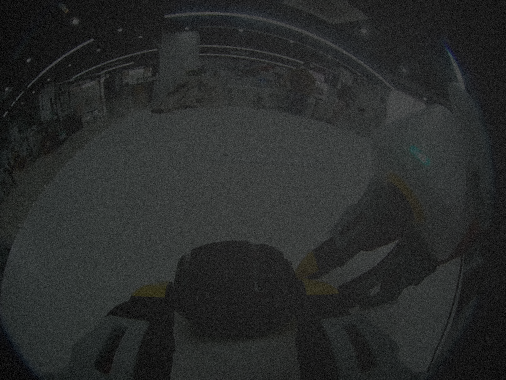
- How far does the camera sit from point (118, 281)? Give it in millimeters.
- 129 mm
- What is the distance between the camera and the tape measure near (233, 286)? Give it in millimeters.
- 75 mm
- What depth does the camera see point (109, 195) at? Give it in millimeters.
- 215 mm
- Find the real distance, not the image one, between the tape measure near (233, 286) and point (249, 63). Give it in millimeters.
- 6565 mm
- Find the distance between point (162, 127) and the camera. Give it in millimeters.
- 461 mm
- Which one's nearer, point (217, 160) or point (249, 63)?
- point (217, 160)
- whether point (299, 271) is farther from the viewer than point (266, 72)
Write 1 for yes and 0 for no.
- 0
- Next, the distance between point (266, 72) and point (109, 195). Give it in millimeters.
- 6198 mm
